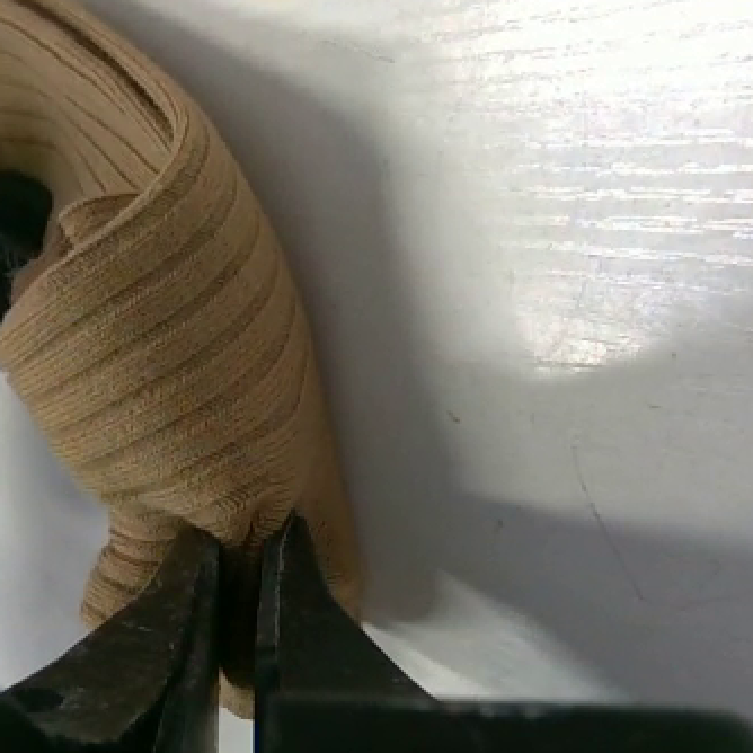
**Question:** Tell me the distance from the camera to the tan sock at (156, 350).
**Answer:** 12.6 cm

**Question:** Identify whether the tan sock at (156, 350) is left or right of the gripper in the image.
**Answer:** left

